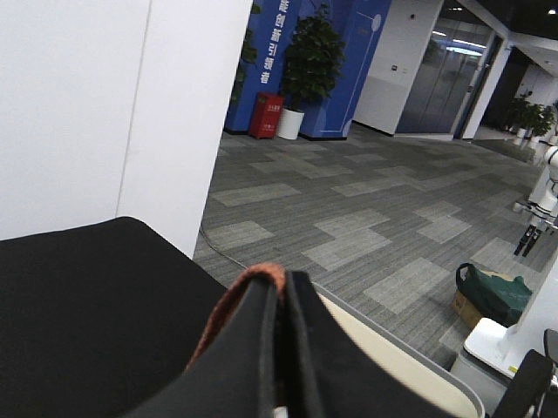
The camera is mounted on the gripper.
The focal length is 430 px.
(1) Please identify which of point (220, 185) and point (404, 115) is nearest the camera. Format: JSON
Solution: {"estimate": "point (220, 185)"}
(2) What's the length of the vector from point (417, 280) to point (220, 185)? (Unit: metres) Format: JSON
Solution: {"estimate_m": 1.65}
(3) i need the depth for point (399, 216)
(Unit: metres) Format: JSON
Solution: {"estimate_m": 3.87}
